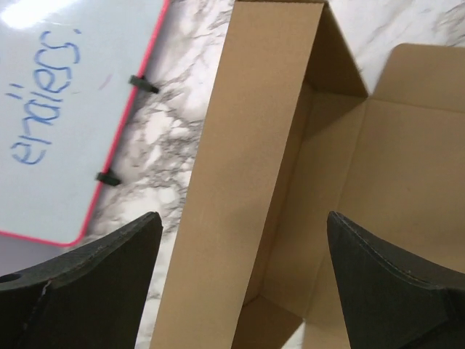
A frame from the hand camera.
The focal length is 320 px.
How big is the sideways gap from the hand to the box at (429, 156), and which way? Tell me briefly.
=> 175 mm right, roughly.
How much further along its pointing direction must the tool tip go to reach the level of the box? Answer in a sentence.
=> The box is 129 mm ahead.
